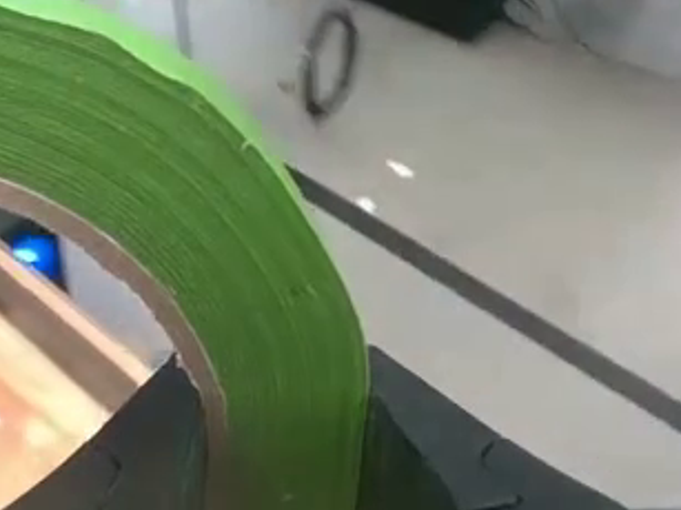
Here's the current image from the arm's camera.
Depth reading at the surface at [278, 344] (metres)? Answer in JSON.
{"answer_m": 0.09}
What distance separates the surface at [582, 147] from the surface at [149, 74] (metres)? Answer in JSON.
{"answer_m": 2.22}
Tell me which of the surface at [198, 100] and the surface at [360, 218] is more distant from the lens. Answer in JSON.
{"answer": "surface at [360, 218]"}
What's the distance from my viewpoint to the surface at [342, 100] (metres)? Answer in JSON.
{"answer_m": 2.12}
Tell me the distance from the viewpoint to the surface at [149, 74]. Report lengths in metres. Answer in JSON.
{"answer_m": 0.07}
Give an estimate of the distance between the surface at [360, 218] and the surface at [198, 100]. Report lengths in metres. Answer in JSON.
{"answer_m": 1.76}
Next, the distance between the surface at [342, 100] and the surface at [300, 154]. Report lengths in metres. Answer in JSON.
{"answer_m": 0.27}
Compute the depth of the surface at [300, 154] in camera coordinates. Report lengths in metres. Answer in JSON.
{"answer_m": 1.95}
